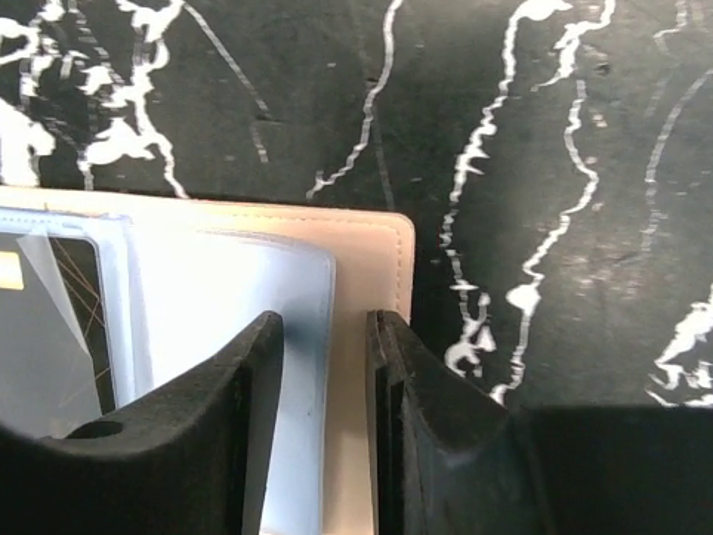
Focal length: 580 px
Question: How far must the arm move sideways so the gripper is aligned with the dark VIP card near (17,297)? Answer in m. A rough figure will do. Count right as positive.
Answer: -0.09

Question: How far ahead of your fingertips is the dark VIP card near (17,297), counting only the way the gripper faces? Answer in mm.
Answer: 13

